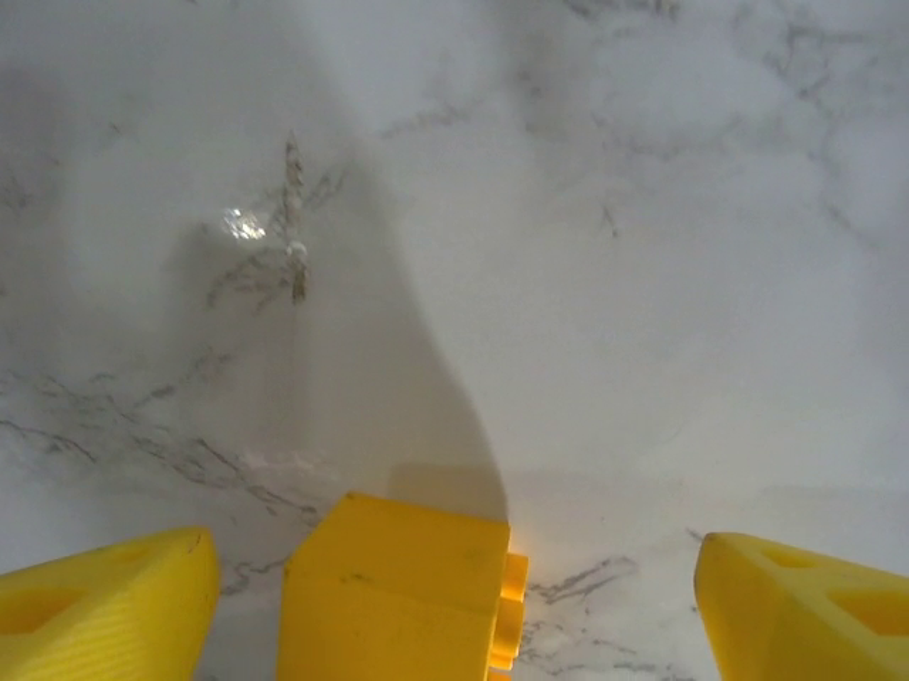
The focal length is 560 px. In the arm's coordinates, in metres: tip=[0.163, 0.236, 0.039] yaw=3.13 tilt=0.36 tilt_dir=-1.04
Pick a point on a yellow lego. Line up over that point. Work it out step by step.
Yellow lego: at (405, 592)
Spot straight below the gripper: (484, 493)
Error right in the picture ~ -0.008 m
Error up in the picture ~ -0.006 m
Picture right, in the arm's axes = (cos(yaw), sin(yaw)) = (cos(3.13), sin(3.13)) = (-1.000, 0.012)
Picture up, in the arm's axes = (-sin(yaw), cos(yaw)) = (-0.012, -1.000)
Move = error right * picture right + error up * picture up = -0.008 * (-1.000, 0.012) + (-0.006) * (-0.012, -1.000) = (0.008, 0.006) m
New position = tip + move = (0.163, 0.236) + (0.008, 0.006) = (0.171, 0.242) m
Length of the move = sqrt(0.008**2 + 0.006**2) = 0.010 m
Lined up to begin with (within 0.02 m)? 0.010 < 0.02, so yes
